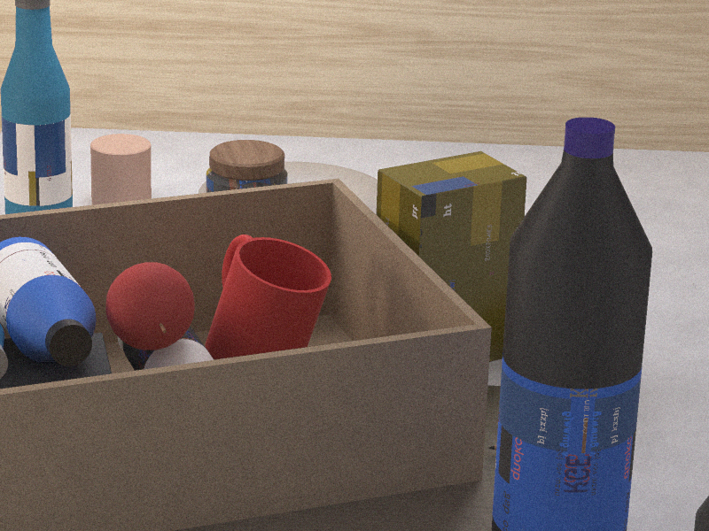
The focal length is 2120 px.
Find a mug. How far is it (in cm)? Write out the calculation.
Location: (264, 304)
Opposite edges: (221, 294), (317, 315)
Span in the image = sqrt((317 - 221)**2 + (315 - 294)**2) = 98 px
Real span ~ 7.2 cm
Distance = focal length * real span / span in the image = 2120 * 7.2 / 98 = 155.8 cm
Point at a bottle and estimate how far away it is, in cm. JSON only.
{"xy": [43, 304], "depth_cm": 147.6}
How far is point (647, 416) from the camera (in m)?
1.61
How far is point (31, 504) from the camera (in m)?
1.39
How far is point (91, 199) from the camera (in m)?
1.97
